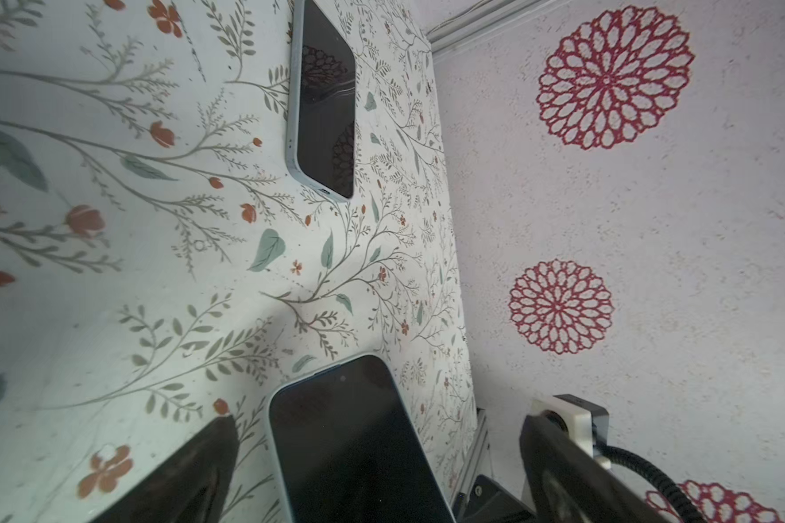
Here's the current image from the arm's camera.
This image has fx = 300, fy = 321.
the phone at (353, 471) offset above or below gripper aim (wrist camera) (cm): down: 6.8
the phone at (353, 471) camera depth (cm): 15.1
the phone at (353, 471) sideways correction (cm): left: 1.2
